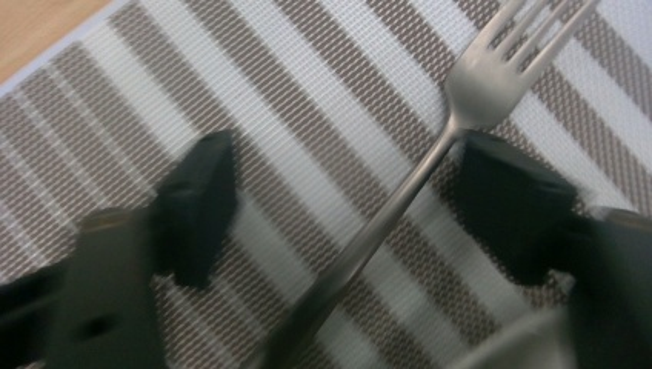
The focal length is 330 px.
Q1. What's the camera's distance to the striped mat at x=323, y=100?
[a] 5.9 cm
[b] 10.9 cm
[c] 20.0 cm
A1. b

Q2. Please determine whether the fork at x=431, y=157 is closer to the camera than pixel x=629, y=319.
[a] Yes
[b] No
A2. b

Q3. Estimate the distance that separates the fork at x=431, y=157 and the striped mat at x=323, y=100.
[a] 2.2 cm
[b] 1.2 cm
[c] 0.7 cm
[d] 3.9 cm
A3. d

Q4. How far away does pixel x=572, y=40 sit from the point where this was shot?
[a] 29.6 cm
[b] 18.0 cm
[c] 11.0 cm
A4. c

